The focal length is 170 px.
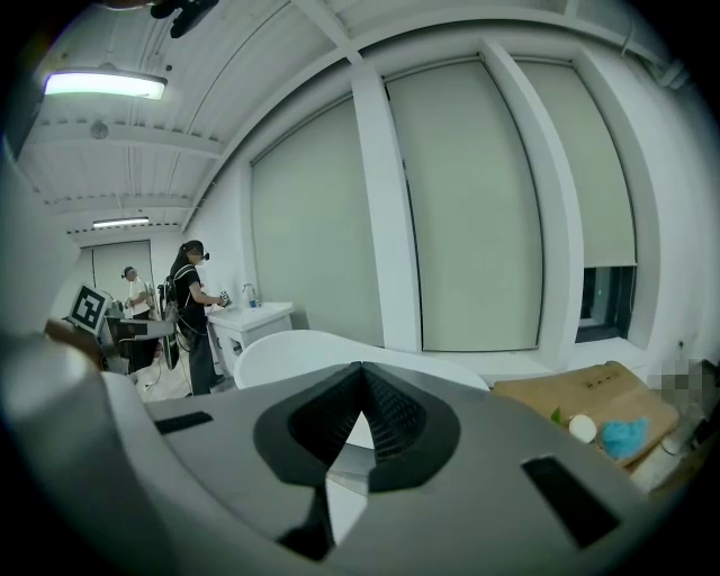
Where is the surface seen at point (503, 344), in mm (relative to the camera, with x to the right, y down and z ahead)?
(940, 418, 914)

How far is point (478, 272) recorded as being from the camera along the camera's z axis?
93.2 cm

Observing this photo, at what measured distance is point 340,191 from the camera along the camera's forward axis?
1.224 metres

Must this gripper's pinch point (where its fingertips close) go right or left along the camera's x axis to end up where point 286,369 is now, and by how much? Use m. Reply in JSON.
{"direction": "left", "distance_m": 0.497}

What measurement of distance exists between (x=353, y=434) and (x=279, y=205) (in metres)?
1.867

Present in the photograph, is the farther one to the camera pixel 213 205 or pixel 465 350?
pixel 213 205

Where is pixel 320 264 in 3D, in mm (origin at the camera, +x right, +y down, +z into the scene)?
(-364, -150, 1416)

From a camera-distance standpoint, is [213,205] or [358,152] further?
[213,205]

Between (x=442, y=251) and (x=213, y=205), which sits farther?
(x=213, y=205)

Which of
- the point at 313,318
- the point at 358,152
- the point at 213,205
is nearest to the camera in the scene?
the point at 358,152

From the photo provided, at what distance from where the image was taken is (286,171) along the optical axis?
4.721 feet

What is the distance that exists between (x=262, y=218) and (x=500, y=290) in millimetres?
2252

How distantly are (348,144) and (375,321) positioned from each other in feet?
4.614

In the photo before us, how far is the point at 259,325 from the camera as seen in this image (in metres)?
1.142

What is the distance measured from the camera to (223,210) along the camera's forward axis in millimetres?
1828

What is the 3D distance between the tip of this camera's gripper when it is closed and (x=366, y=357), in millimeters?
1060

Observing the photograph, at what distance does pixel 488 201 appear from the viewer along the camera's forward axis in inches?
32.69

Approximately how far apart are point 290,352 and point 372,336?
0.624 metres

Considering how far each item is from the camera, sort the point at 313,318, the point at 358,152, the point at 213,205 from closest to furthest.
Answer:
the point at 358,152, the point at 313,318, the point at 213,205

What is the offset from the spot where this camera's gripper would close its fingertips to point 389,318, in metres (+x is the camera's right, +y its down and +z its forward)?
(0.173, 0.173, 0.930)

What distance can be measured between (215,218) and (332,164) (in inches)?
81.62

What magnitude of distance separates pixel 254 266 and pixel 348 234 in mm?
1331

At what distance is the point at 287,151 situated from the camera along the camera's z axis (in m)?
1.403

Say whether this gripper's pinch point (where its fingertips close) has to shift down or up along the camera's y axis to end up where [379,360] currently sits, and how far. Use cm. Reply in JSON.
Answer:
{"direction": "down", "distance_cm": 44.7}

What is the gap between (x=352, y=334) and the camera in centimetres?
138.2

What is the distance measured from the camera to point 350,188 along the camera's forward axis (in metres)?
1.184

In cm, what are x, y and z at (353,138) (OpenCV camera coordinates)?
(-7.2, -112.1, 109.7)
